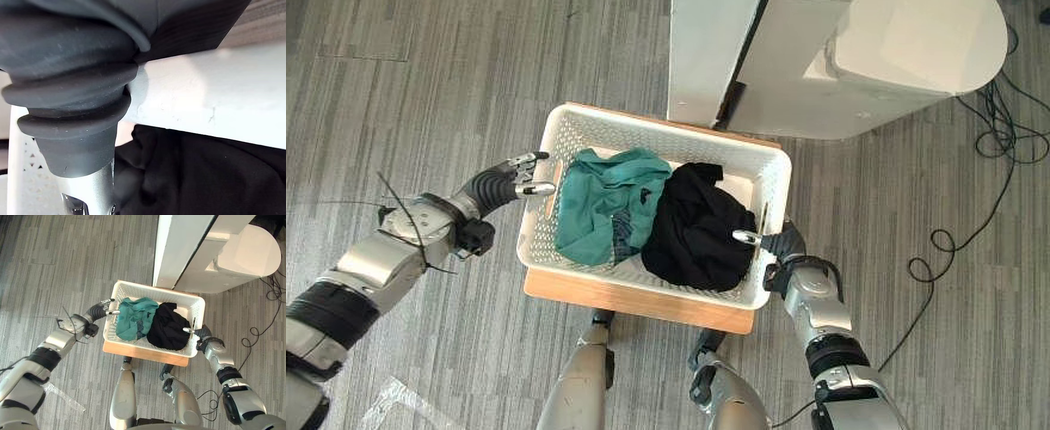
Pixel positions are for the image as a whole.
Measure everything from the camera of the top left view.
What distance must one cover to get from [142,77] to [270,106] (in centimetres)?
5.0

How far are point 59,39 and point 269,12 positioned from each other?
683mm

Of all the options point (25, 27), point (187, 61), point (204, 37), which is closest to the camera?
point (25, 27)

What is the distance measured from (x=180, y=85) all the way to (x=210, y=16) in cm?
3.6

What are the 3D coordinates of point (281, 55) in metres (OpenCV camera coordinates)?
(0.043, -0.017, 0.040)

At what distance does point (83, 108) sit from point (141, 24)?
38mm

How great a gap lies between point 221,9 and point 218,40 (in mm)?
20

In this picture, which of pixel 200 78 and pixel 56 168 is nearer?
pixel 200 78

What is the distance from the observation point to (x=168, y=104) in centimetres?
6.4

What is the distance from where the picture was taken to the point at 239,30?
484 mm

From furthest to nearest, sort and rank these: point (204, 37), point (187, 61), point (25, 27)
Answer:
1. point (204, 37)
2. point (187, 61)
3. point (25, 27)

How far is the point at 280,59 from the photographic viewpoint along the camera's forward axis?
4.0cm

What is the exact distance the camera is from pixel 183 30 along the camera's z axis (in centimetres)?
6.4

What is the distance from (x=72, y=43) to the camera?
4.0 cm

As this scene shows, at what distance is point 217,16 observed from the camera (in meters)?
0.07

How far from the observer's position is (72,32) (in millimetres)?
39

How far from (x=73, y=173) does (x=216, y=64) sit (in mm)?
86

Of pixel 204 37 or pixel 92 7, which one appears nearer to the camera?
pixel 92 7

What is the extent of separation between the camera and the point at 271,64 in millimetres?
41

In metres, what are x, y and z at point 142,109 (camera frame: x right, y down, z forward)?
(0.002, -0.002, 0.074)

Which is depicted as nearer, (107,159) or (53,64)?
(53,64)

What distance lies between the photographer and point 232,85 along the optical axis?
0.05 metres

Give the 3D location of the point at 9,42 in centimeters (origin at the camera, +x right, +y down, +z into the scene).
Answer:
(-3.4, -1.8, 3.5)
